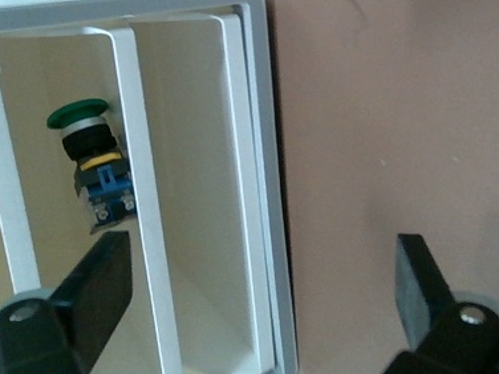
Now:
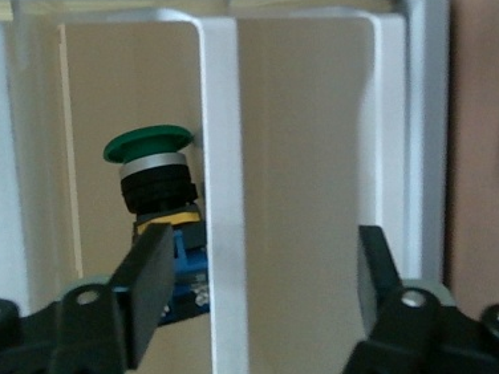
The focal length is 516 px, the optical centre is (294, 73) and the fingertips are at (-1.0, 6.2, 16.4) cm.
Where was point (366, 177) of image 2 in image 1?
[227, 126]
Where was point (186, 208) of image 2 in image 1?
[111, 151]
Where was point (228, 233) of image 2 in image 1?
[145, 181]
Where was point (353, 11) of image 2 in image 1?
[207, 15]
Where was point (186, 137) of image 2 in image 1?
[104, 105]
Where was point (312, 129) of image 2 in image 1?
[193, 94]
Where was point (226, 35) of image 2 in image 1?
[128, 40]
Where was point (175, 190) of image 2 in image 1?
[102, 141]
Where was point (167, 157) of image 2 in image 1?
[93, 120]
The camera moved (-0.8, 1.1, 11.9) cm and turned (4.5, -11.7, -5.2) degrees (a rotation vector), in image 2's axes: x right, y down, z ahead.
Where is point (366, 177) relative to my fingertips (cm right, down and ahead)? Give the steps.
Match in image 1: (227, 126)
Lens distortion: small
Without the rotation = (227, 126) rotated by (-4.5, 11.7, 5.2) degrees = (326, 165)
Parallax in x = 326 − 366 = -40 px
Pixels from centre = 326 − 294 = 32 px
Depth = (focal length × move right − pixels from centre × move ahead) / parallax = (516 × (-0.8) − 32 × 11.9) / (-40) = (-412.8 − 380.8) / (-40) = -793.6 / (-40) = 19.8 cm
Right of the camera = (x − centre x) × depth / focal length = (366 − 294) × 19.8 / 516 = 2.8 cm
Down from the camera = (y − centre y) × depth / focal length = (177 − 73) × 19.8 / 516 = 4.0 cm
From the fingertips = (right, down, depth) − fingertips = (2.8, 4.0, 19.8) − (-1.0, 6.2, 16.4) = (3.8, -2.2, 3.4) cm
Would closing now pinch that exact spot? no
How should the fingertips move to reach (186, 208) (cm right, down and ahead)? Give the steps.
Match in image 1: (111, 151)
Lens distortion: small
Without the rotation = (111, 151) rotated by (-4.5, 11.7, 5.2) degrees = (214, 176)
Parallax in y = 176 − 208 = -32 px
Pixels from centre = 176 − 73 = 103 px
Depth = (focal length × move down − pixels from centre × move ahead) / parallax = (516 × 1.1 − 103 × 11.9) / (-32) = (567.6 − 1225.7) / (-32) = -658.1 / (-32) = 20.6 cm
Right of the camera = (x − centre x) × depth / focal length = (186 − 294) × 20.6 / 516 = -4.3 cm
Down from the camera = (y − centre y) × depth / focal length = (208 − 73) × 20.6 / 516 = 5.4 cm
From the fingertips = (right, down, depth) − fingertips = (-4.3, 5.4, 20.6) − (-1.0, 6.2, 16.4) = (-3.3, -0.8, 4.2) cm
Would closing now pinch that exact spot? no
